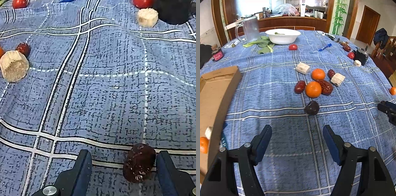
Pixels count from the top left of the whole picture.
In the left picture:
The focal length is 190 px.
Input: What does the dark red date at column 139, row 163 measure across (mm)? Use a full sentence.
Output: Side to side, the width of the dark red date at column 139, row 163 is about 20 mm.
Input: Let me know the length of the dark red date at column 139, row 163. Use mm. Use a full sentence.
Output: The object referred to as the dark red date at column 139, row 163 is roughly 28 mm long.
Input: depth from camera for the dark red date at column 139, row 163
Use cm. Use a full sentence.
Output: Measured from the camera, the dark red date at column 139, row 163 is 11.8 cm away.
